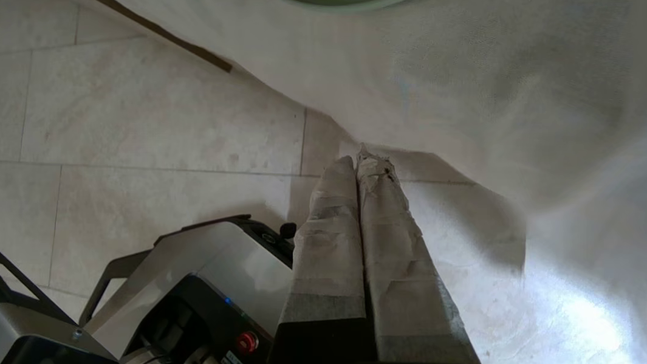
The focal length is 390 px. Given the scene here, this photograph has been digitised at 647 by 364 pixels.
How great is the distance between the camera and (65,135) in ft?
3.51

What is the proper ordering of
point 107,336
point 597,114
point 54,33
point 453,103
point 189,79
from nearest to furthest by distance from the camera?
point 597,114
point 453,103
point 107,336
point 189,79
point 54,33

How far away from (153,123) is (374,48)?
83.5 cm

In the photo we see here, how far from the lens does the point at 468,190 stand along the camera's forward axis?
63.7cm

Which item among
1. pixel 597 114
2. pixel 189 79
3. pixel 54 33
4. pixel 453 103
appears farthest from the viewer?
pixel 54 33

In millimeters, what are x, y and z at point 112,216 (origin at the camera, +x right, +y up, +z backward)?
(-531, -87, -981)

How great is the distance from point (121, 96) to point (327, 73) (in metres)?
0.89

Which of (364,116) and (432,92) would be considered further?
(364,116)

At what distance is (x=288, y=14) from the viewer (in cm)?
26.1

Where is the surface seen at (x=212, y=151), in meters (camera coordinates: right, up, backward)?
(-0.244, 0.067, -0.869)

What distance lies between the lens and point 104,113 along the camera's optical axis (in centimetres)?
101.3

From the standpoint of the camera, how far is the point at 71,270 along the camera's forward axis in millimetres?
1024

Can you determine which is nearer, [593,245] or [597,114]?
[597,114]

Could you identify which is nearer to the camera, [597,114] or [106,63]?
[597,114]

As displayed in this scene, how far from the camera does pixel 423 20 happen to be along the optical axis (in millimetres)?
217

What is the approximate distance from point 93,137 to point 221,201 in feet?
1.47

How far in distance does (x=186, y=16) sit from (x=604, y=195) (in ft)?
1.09

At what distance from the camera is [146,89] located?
3.131 ft

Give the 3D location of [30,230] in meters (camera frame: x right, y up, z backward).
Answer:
(-0.832, -0.136, -1.102)

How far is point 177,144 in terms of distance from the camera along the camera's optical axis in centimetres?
91.0

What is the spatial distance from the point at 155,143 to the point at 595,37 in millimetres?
922

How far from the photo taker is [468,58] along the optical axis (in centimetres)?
21.5

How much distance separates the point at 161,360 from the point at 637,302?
64.4 centimetres
